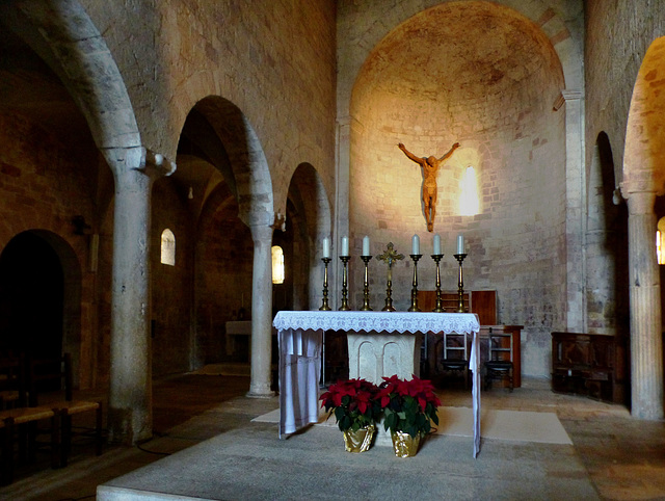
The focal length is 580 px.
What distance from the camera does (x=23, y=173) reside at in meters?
9.41

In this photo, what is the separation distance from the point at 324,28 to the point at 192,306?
25.2 feet

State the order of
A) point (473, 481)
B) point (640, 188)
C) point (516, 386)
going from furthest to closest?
point (516, 386) > point (640, 188) > point (473, 481)

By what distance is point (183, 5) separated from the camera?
7066 mm

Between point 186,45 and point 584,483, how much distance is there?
246 inches

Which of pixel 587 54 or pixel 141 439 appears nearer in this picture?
pixel 141 439

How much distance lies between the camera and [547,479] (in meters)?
4.52

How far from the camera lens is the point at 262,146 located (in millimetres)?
9242

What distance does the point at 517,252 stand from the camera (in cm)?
1334

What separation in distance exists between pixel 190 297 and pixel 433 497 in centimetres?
1209

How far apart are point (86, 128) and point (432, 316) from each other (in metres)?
7.81

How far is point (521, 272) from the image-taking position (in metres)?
13.2

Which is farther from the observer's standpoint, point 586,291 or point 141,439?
point 586,291

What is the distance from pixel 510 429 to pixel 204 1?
6.48 metres

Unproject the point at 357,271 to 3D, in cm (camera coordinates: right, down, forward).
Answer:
(60, 50, 1372)

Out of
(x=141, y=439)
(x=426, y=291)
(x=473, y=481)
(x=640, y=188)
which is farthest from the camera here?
(x=426, y=291)

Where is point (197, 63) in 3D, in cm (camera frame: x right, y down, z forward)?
(-171, -236, 736)

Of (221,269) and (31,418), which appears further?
(221,269)

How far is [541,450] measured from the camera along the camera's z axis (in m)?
5.51

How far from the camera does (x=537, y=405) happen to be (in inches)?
343

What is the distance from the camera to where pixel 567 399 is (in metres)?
9.47

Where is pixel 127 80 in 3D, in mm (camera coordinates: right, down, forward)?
(-2055, -1702, 5812)

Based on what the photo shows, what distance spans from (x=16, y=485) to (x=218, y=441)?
70.0 inches
